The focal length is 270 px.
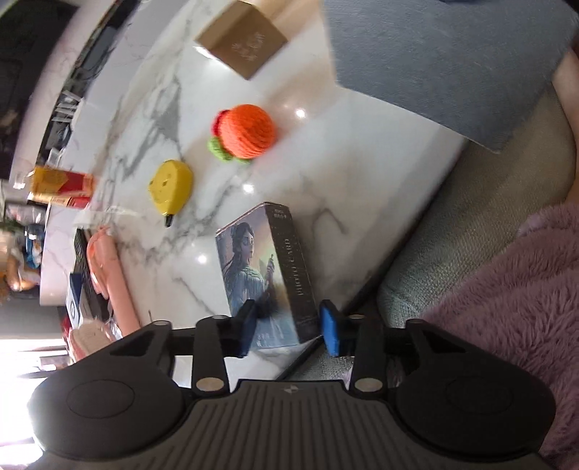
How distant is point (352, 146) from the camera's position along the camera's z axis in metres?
0.171

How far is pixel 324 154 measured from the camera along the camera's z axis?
0.182 m

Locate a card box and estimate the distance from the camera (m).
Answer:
(261, 268), 0.151 m

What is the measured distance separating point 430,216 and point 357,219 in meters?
0.046

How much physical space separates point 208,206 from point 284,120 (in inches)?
3.97

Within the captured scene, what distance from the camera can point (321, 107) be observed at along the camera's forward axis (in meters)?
0.185

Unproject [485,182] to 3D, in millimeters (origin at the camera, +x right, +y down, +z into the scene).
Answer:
(115, -35, 126)

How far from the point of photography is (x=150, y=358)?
0.066m

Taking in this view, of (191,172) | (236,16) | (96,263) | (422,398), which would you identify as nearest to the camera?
(422,398)

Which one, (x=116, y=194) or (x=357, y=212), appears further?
(x=116, y=194)

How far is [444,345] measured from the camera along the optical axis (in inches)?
2.92

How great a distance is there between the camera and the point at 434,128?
14.3 centimetres

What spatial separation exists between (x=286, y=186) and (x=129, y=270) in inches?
9.95

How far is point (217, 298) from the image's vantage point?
0.727 feet

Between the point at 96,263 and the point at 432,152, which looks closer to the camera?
the point at 432,152

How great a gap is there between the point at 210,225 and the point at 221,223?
0.58 inches

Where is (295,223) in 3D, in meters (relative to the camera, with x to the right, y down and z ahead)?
(0.004, -0.012, 0.189)

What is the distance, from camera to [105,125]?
1281mm
